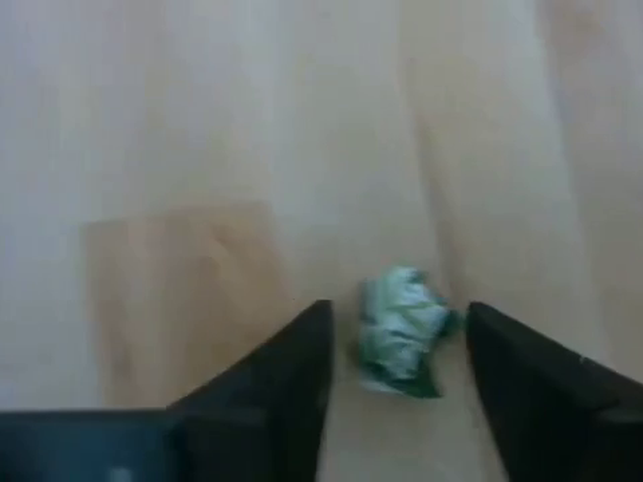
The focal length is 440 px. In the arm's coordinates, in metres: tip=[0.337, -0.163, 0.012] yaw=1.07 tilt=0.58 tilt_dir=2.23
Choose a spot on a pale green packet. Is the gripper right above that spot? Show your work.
Pale green packet: at (407, 316)
Where the gripper would land: (396, 321)
Offset right in the image: about 0.003 m
Offset up in the image: about 0.001 m
Image right, in the arm's axes = (cos(yaw), sin(yaw)) = (cos(1.07), sin(1.07)) = (0.480, 0.877)
Image up, in the arm's axes = (-sin(yaw), cos(yaw)) = (-0.877, 0.480)
Move = offset right * image right + offset up * image up = 0.003 * (0.480, 0.877) + 0.001 * (-0.877, 0.480) = (0.001, 0.003) m
Goal = tip + move = (0.337, -0.163) + (0.001, 0.003) = (0.338, -0.160) m
Distance to move = sqrt(0.001^2 + 0.003^2) = 0.003 m
Lined up (within 0.02 m)? 0.003 < 0.02, so yes
